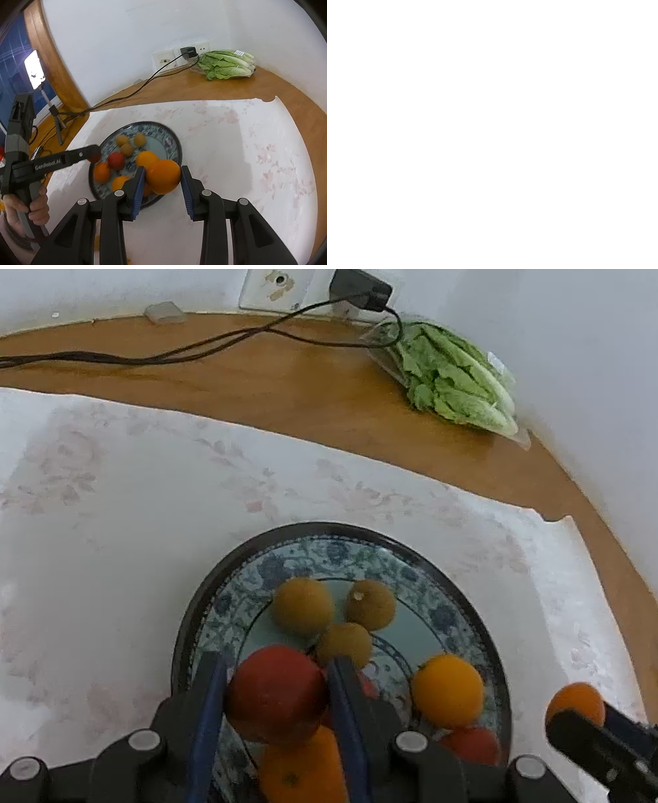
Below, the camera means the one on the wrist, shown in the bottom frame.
- From the orange at [576, 700], how far is the blue patterned plate at [478, 630]?
(A) 45 millimeters
(B) 26 millimeters
(C) 15 millimeters
(D) 77 millimeters
- D
- From the round wooden table at [223, 376], how far is the red apple at [277, 693]?
(A) 191 millimeters
(B) 396 millimeters
(C) 275 millimeters
- C
- From pixel [396, 665], how far is the white floral cloth at [60, 540]?
(A) 174 millimeters
(B) 273 millimeters
- A
- From pixel [503, 351], how far is pixel [495, 448]?
(A) 266 millimeters
(B) 426 millimeters
- A
- From pixel [83, 795], how far is pixel [285, 533]?
(A) 150 millimeters
(B) 72 millimeters
(C) 16 millimeters
(D) 34 millimeters
- A
- From pixel [458, 681], how far is pixel [302, 693]?
(A) 189 millimeters
(B) 47 millimeters
(C) 95 millimeters
(D) 378 millimeters
- C
- Where along the depth axis is the round wooden table at [223, 376], counting from the camera?
(A) 566 millimeters
(B) 303 millimeters
- B
